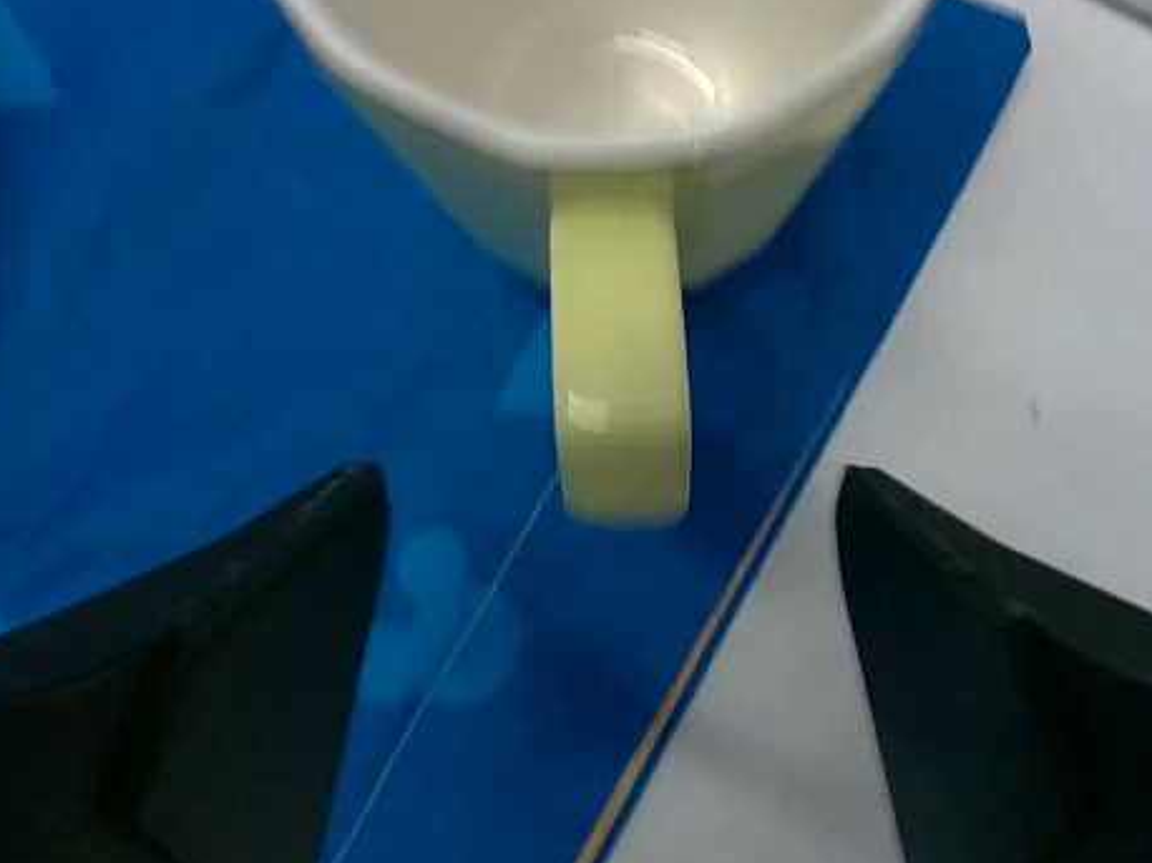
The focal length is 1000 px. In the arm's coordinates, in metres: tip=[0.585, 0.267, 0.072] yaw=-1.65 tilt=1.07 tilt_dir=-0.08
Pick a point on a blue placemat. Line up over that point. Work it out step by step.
Blue placemat: at (147, 293)
Going straight down, the gripper lands at: (605, 484)
Offset right in the image ≈ -0.100 m
Offset up in the image ≈ 0.046 m
Image right, in the arm's axes = (cos(yaw), sin(yaw)) = (cos(-1.65), sin(-1.65)) = (-0.079, -0.997)
Image up, in the arm's axes = (-sin(yaw), cos(yaw)) = (0.997, -0.079)
Move = offset right × image right + offset up × image up = -0.100 × (-0.079, -0.997) + 0.046 × (0.997, -0.079) = (0.054, 0.096) m
Goal = tip + move = (0.585, 0.267) + (0.054, 0.096) = (0.639, 0.363) m
Length of the move = √(0.054² + 0.096²) = 0.110 m
Lined up already (within 0.02 m)? 0.110 ≥ 0.02, so no
